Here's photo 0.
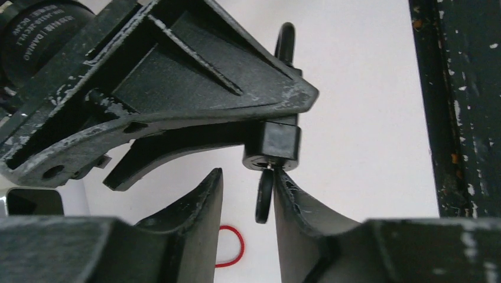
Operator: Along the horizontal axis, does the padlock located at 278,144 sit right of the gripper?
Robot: Yes.
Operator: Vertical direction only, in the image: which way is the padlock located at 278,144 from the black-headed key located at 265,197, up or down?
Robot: Up.
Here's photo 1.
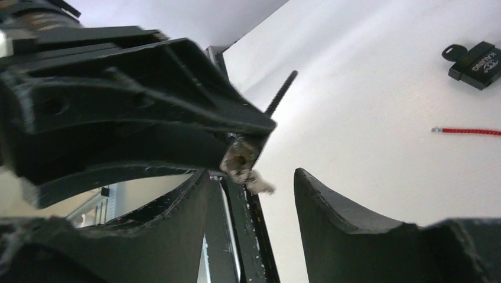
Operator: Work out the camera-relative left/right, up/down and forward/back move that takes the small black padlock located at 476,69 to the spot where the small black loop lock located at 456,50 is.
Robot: Left by 0.2 centimeters, up by 3.7 centimeters, forward by 3.0 centimeters.
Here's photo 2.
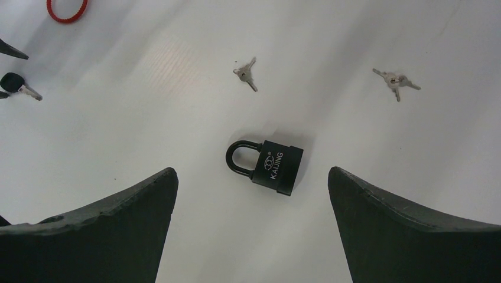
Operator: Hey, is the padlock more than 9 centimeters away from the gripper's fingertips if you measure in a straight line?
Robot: Yes.
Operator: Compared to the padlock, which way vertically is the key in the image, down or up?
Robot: Up.
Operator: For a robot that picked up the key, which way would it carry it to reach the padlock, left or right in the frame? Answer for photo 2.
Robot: Right.
